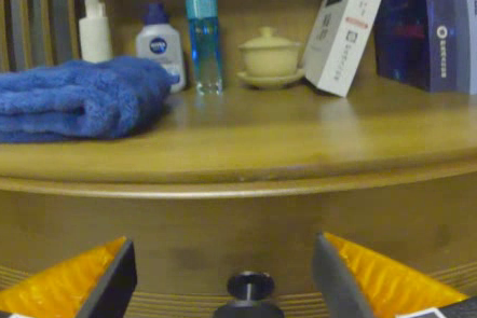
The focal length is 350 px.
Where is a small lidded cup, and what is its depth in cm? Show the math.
Position in the image: (270, 57)
Edges: (241, 58), (301, 58)
Apparent size = 301 - 241 = 60 px
Physical size: about 7.3 cm
Depth = focal length * physical size / apparent size = 350 * 7.3 / 60 = 42.6 cm
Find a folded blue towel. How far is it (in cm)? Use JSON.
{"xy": [67, 100], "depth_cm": 24.3}
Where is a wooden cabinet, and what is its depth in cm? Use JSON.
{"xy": [261, 224], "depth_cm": 17.4}
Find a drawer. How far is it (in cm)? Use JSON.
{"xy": [175, 235], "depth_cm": 18.1}
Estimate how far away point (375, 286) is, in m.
0.10
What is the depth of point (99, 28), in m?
0.46
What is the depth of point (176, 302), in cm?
19.4
